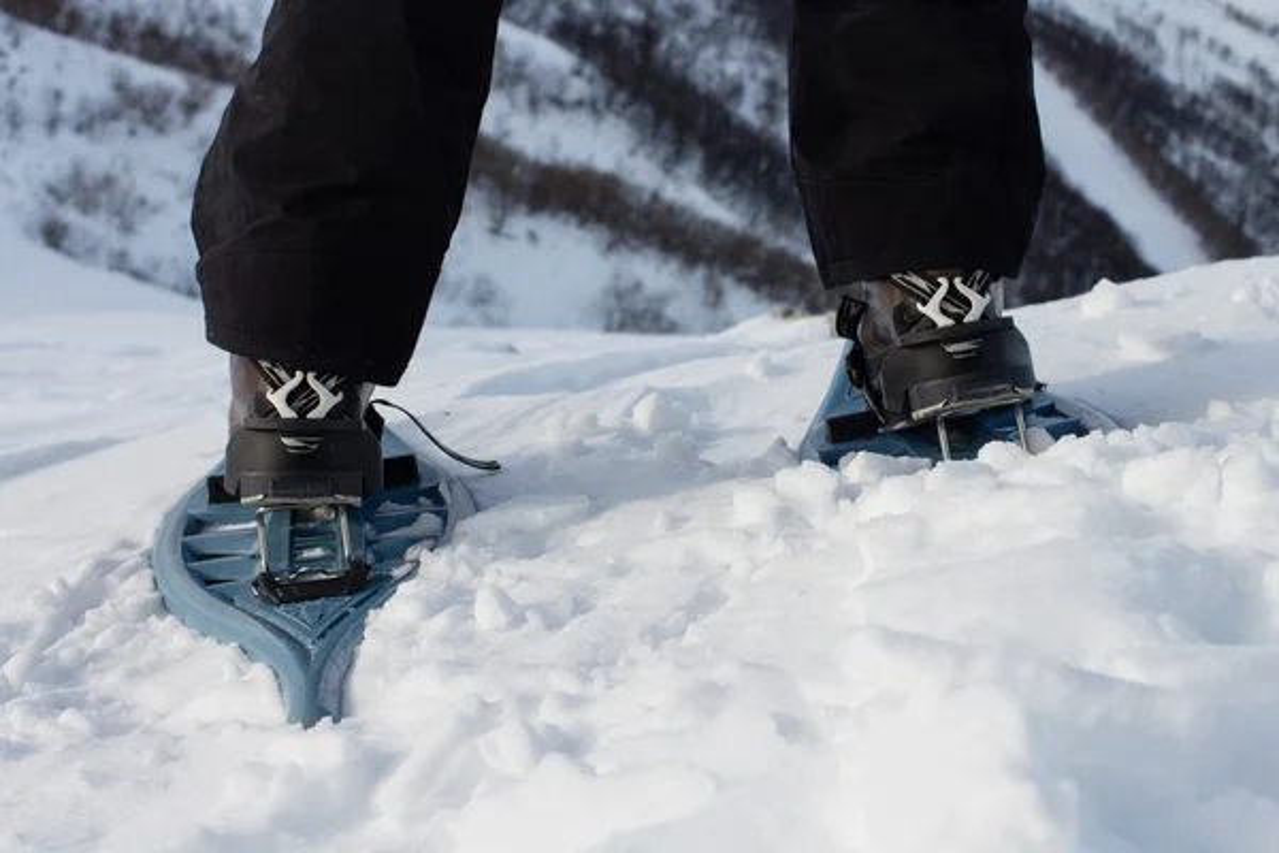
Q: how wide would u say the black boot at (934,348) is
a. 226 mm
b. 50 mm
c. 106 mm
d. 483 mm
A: c
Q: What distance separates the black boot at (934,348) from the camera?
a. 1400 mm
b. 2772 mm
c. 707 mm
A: a
